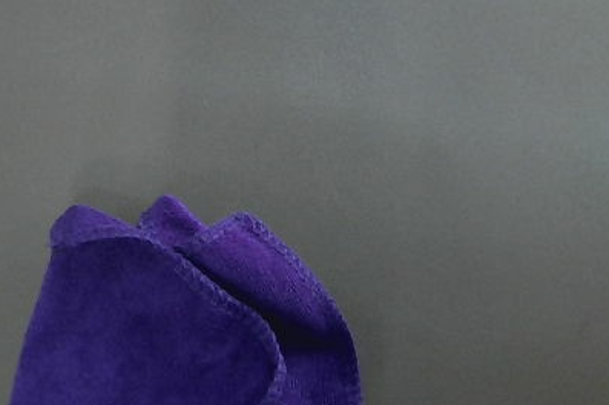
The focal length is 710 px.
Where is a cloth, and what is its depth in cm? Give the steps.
Location: (192, 390)
Opposite edges: (20, 355), (355, 355)
Apparent span = 355 - 20 = 335 px
Actual span ≈ 12.4 cm
Depth = focal length · actual span / apparent span = 710 · 12.4 / 335 = 26.3 cm
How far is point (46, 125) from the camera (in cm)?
30.0
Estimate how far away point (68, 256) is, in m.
0.260
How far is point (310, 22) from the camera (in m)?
0.305
